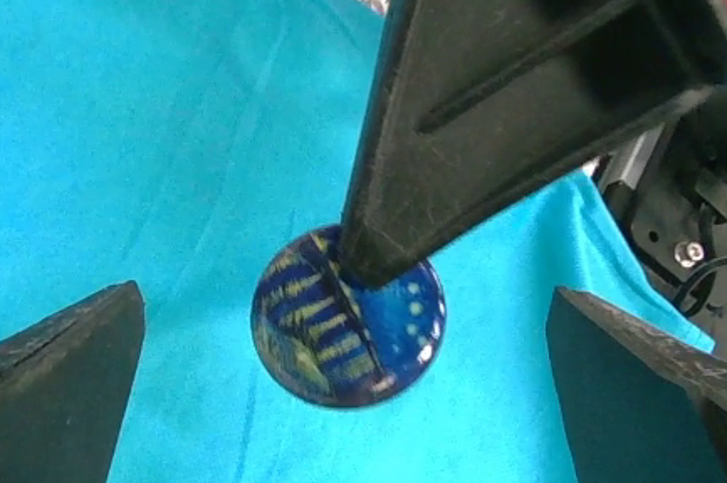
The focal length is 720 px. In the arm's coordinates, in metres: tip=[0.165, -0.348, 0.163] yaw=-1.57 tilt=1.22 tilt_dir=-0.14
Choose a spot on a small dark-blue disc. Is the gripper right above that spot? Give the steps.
Small dark-blue disc: at (343, 336)
Where the gripper would land: (328, 316)
Offset right in the picture ≈ 0.004 m
Offset up in the picture ≈ -0.004 m
Picture right, in the arm's axes = (cos(yaw), sin(yaw)) = (cos(-1.57), sin(-1.57)) = (0.001, -1.000)
Picture up, in the arm's axes = (-sin(yaw), cos(yaw)) = (1.000, 0.001)
Move = offset right · picture right + offset up · picture up = 0.004 · (0.001, -1.000) + (-0.004) · (1.000, 0.001) = (-0.004, -0.004) m
New position = tip + move = (0.165, -0.348) + (-0.004, -0.004) = (0.161, -0.352) m
Length of the move = √((-0.004)² + (-0.004)²) = 0.006 m
Lined up (within 0.02 m)? 0.006 < 0.02, so yes
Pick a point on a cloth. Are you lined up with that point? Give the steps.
Cloth: at (7, 71)
Where the gripper would land: (328, 316)
Offset right in the picture ≈ -0.090 m
Offset up in the picture ≈ 0.115 m
Picture right, in the arm's axes = (cos(yaw), sin(yaw)) = (cos(-1.57), sin(-1.57)) = (0.001, -1.000)
Picture up, in the arm's axes = (-sin(yaw), cos(yaw)) = (1.000, 0.001)
Move = offset right · picture right + offset up · picture up = -0.090 · (0.001, -1.000) + 0.115 · (1.000, 0.001) = (0.115, 0.090) m
New position = tip + move = (0.165, -0.348) + (0.115, 0.090) = (0.280, -0.258) m
Length of the move = √(0.115² + 0.090²) = 0.146 m
Lined up (within 0.02 m)? 0.146 ≥ 0.02, so no
